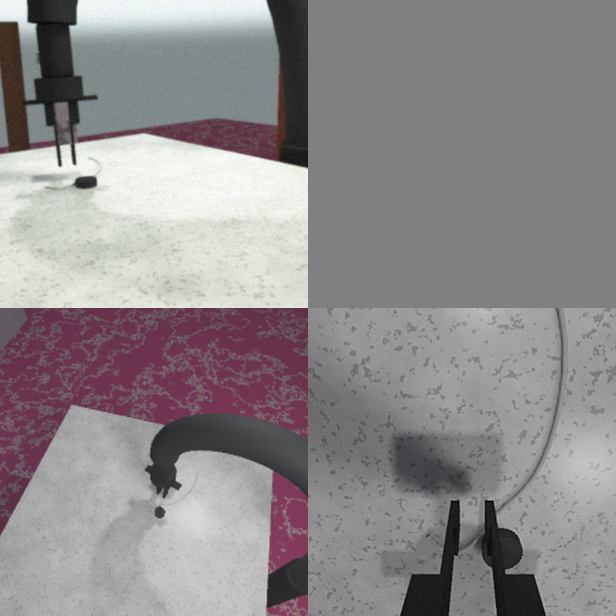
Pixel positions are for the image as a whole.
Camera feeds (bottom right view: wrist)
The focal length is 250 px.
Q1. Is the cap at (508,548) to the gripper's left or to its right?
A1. Right.

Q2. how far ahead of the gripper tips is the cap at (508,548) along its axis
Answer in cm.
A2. About 1.4cm.

